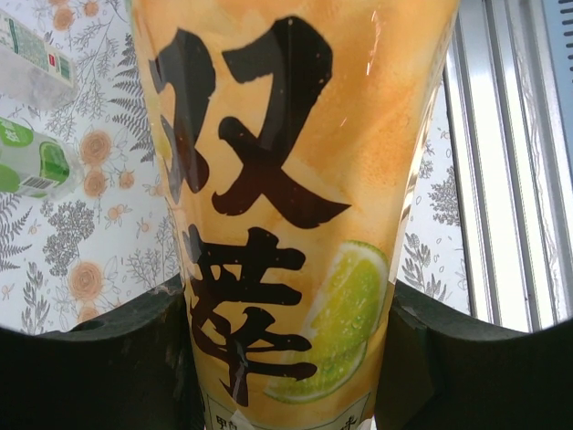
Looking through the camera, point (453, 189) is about 32 cm away.
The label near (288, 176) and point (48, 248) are 43 cm apart.
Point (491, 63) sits 33 cm from the camera.
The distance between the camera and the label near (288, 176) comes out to 6 cm.
